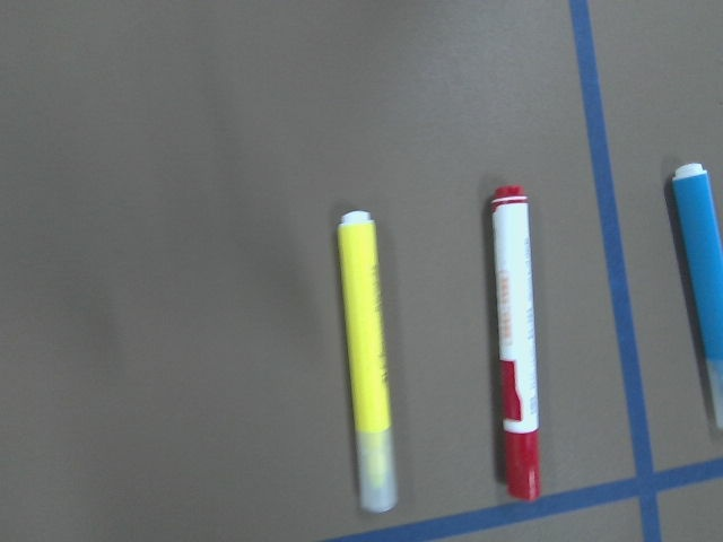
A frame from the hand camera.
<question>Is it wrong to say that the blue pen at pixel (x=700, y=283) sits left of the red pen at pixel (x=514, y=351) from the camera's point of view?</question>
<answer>yes</answer>
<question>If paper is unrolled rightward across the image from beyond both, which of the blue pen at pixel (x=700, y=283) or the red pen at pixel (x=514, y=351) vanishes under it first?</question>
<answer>the red pen</answer>
